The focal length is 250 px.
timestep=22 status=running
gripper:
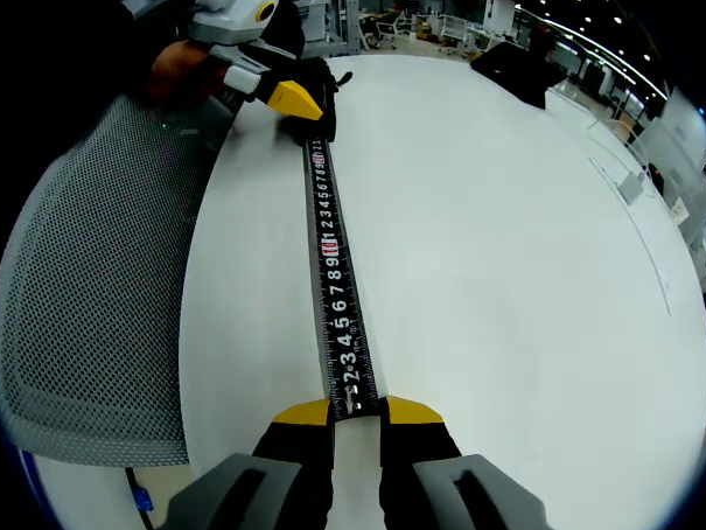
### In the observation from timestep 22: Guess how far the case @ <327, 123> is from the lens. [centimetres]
21.5cm

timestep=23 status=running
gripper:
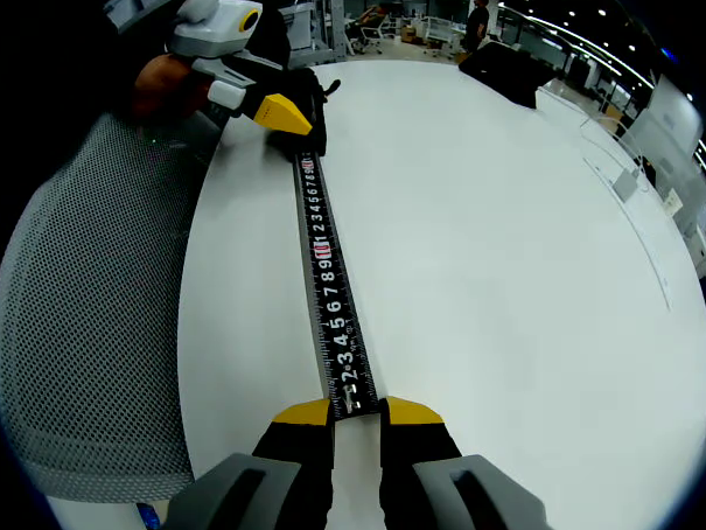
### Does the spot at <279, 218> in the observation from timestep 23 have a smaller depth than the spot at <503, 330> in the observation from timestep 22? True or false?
False

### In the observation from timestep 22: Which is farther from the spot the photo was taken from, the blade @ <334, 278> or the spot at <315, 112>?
The spot at <315, 112>

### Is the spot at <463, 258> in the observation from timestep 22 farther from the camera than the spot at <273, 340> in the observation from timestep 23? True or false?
True

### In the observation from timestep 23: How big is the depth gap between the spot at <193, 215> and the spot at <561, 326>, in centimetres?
8.5cm

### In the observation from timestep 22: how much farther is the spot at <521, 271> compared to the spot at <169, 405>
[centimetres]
4.0cm

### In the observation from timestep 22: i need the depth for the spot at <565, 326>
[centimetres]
13.3cm

